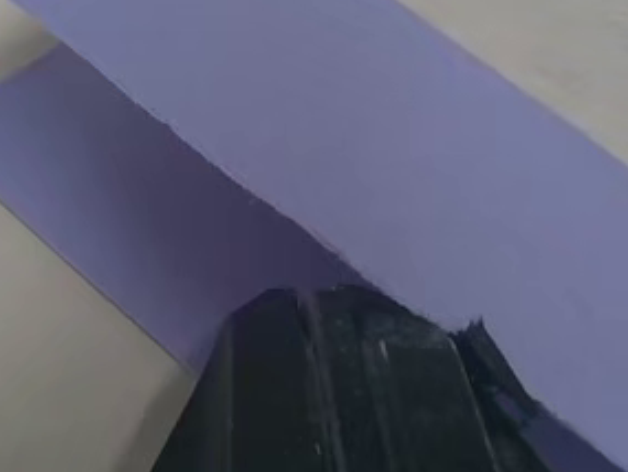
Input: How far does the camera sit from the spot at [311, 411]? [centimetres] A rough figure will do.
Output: Approximately 7 centimetres.
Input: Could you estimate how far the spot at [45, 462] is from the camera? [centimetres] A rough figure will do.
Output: It's about 9 centimetres away.
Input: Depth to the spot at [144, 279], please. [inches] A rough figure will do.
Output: Maybe 4 inches.
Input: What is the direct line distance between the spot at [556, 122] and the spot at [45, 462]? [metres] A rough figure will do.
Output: I get 0.10 metres.
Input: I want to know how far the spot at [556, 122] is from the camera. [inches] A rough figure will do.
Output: The spot at [556, 122] sits about 6 inches away.
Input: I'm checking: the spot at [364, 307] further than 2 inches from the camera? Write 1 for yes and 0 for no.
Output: 1
